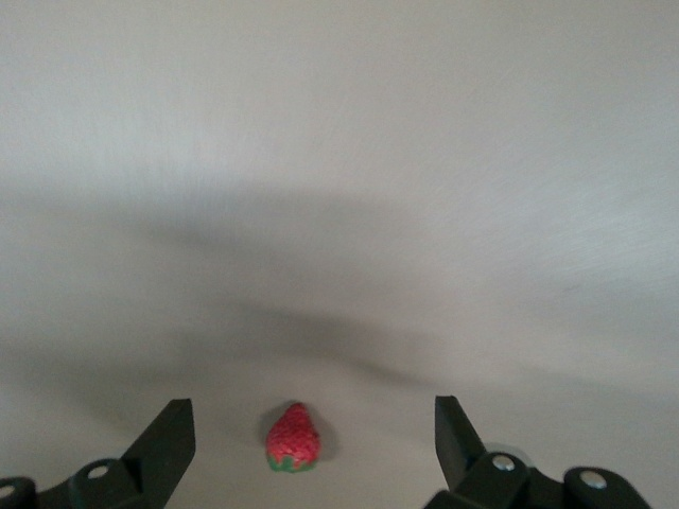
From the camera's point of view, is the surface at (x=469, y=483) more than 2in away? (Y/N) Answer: Y
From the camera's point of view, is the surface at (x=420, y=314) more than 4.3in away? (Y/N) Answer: Y
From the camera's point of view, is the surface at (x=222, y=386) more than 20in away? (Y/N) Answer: N
